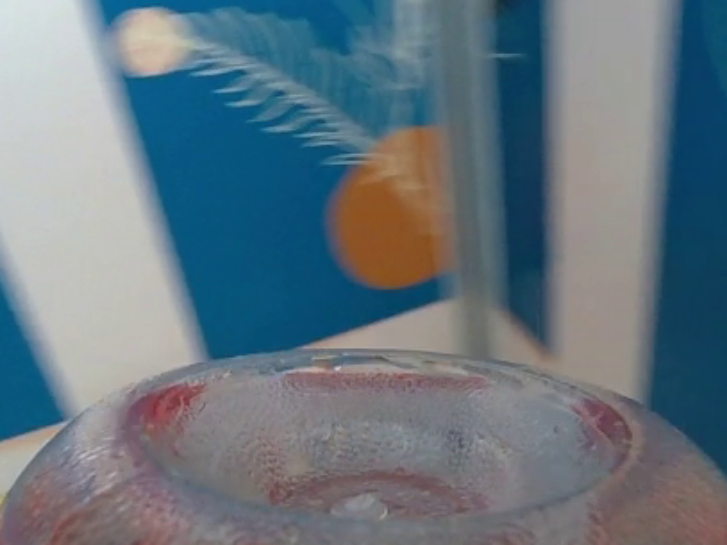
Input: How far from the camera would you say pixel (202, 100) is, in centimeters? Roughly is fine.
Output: 55
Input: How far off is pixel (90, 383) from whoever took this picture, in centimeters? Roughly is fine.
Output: 63
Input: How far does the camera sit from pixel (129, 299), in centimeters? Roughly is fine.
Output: 60
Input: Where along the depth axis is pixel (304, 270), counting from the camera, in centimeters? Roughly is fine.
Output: 65
